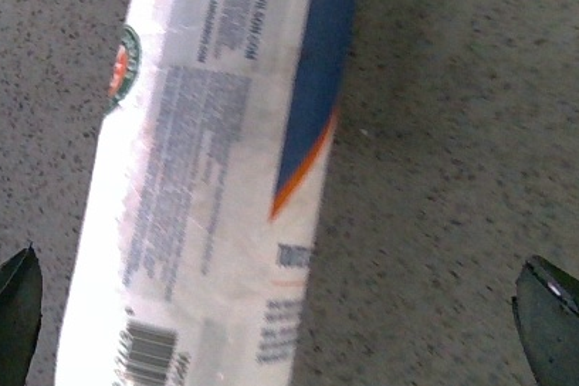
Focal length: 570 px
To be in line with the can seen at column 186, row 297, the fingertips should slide 2 centimetres left.
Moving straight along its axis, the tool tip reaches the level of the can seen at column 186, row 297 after 3 centimetres.
